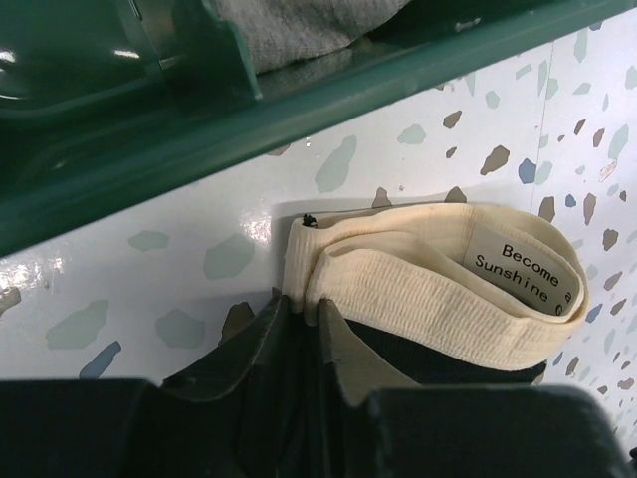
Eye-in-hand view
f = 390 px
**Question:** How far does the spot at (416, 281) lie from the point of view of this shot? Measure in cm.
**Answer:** approx. 14.0 cm

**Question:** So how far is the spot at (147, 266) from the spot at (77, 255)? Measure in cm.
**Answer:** approx. 2.0 cm

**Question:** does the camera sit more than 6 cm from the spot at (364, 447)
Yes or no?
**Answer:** no

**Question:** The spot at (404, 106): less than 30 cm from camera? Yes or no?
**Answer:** yes

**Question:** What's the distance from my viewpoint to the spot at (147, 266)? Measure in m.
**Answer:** approx. 0.126 m

